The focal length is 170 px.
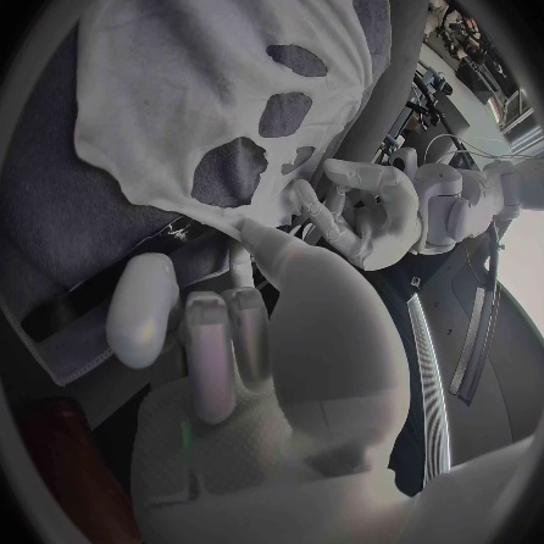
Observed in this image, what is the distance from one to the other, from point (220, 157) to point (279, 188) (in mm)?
84

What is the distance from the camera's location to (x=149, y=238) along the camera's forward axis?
0.240 ft

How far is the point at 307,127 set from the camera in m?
0.120

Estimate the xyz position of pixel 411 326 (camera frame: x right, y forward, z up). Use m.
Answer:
(1.945, 1.757, -0.596)

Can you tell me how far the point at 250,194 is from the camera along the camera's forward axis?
0.120 meters

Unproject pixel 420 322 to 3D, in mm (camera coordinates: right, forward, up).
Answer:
(2066, 1700, -554)

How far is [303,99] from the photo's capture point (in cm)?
9.2

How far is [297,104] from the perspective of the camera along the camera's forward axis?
93mm

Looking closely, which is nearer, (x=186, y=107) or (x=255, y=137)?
(x=186, y=107)

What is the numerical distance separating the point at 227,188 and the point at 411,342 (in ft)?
7.901

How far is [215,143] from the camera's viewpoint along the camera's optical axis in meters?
0.070

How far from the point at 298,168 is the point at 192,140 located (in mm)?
122

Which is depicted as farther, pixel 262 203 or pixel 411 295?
pixel 411 295

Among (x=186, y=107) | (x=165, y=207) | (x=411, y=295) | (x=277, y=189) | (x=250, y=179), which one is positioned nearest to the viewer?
(x=186, y=107)

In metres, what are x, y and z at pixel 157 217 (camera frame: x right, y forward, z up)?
(-0.059, 0.072, 0.023)

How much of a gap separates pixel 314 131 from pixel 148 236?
0.150m

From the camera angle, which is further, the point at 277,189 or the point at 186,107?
the point at 277,189

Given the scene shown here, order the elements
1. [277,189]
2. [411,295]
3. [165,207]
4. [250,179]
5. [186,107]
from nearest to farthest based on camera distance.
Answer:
1. [186,107]
2. [165,207]
3. [250,179]
4. [277,189]
5. [411,295]

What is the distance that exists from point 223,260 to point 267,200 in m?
0.060

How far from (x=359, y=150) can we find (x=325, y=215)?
10.00 inches

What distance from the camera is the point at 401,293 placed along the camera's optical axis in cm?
225.9

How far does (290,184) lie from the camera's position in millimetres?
167

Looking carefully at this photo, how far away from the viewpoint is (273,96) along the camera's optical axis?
0.247 feet
